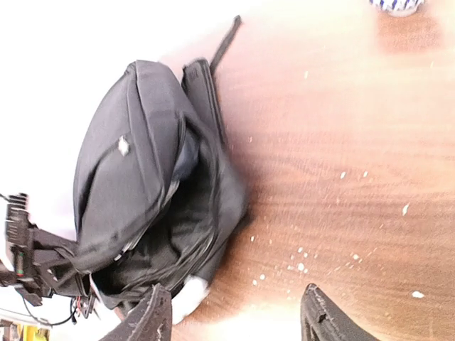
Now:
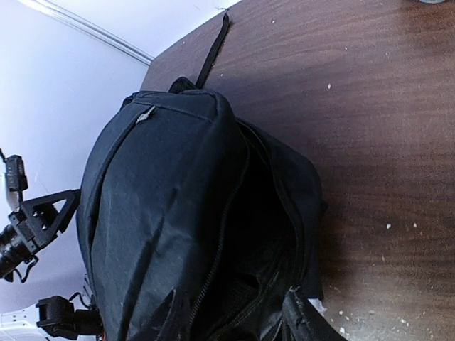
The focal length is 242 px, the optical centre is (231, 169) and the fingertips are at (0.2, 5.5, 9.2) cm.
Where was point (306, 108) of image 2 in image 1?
[284, 89]
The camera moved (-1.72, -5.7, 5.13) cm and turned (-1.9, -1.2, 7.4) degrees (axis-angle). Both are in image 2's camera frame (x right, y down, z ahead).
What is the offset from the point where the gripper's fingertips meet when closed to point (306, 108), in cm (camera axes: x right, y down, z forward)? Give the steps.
Same point in image 1: (284, 89)
Lens distortion: too large to triangulate
Estimated depth: about 24.2 cm
Right of the camera: about 7.9 cm
Down from the camera: about -6.4 cm
Offset = (right, down, depth) - fingertips = (7.9, -6.4, 24.2) - (0.2, 5.5, 9.2) = (7.7, -11.9, 15.0) cm
Is that point where the fingertips would close? no
